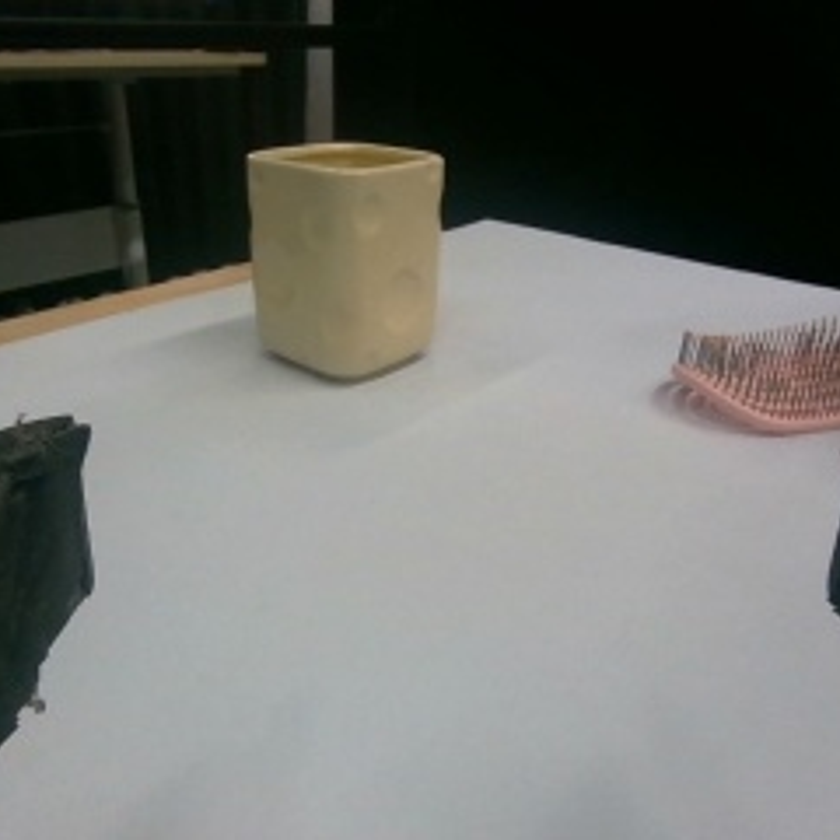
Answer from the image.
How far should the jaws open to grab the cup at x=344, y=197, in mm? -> Approximately 98 mm.
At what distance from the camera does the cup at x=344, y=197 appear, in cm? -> Approximately 35.4 cm.
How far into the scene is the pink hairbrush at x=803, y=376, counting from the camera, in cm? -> Approximately 39.6 cm.
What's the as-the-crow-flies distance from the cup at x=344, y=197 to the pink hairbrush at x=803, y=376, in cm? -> Approximately 25.4 cm.
